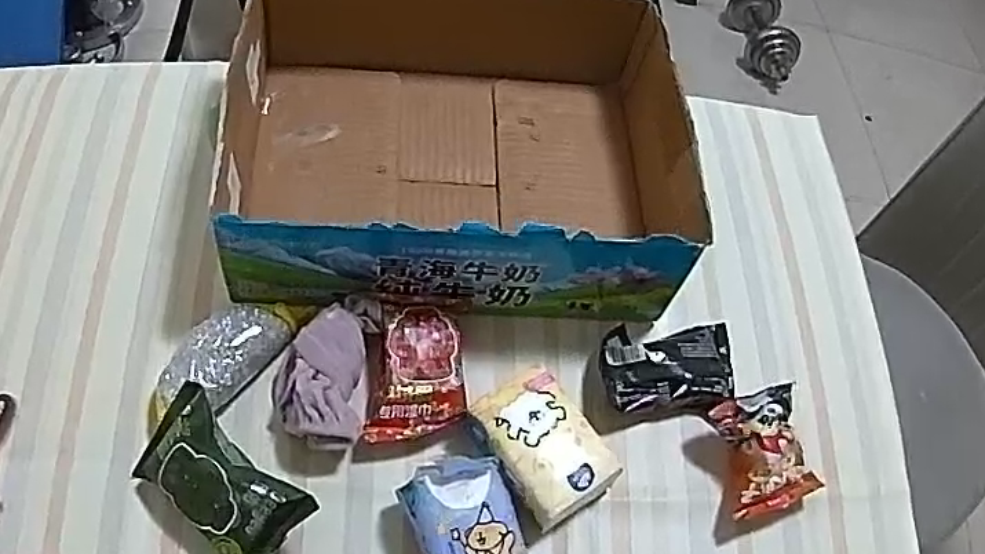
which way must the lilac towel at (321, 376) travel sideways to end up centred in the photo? right
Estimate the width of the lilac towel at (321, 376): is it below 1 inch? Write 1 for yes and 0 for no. 0
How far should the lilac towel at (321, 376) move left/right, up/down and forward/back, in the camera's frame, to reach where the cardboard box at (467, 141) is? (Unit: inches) 4.5 to the right; 7.5 up; 5.3 forward
